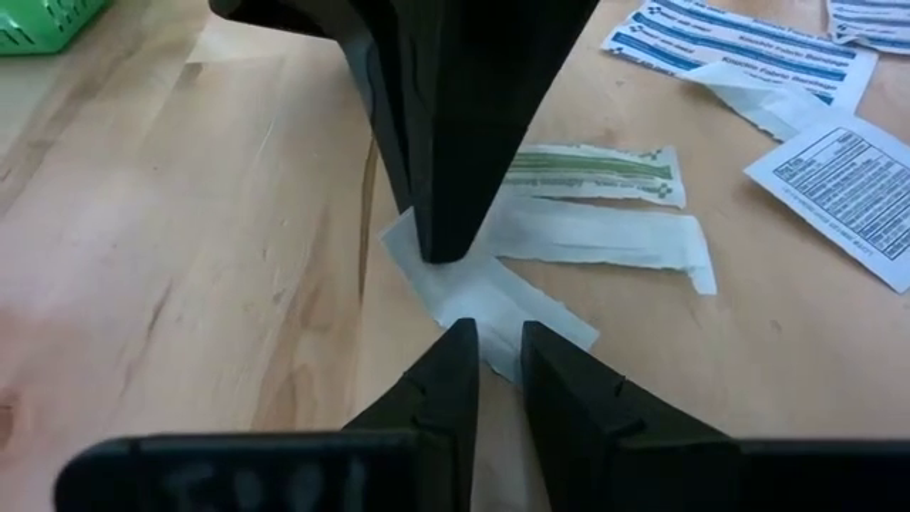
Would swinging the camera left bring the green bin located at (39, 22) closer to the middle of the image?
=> Yes
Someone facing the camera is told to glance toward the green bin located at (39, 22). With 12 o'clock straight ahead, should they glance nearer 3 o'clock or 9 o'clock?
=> 3 o'clock
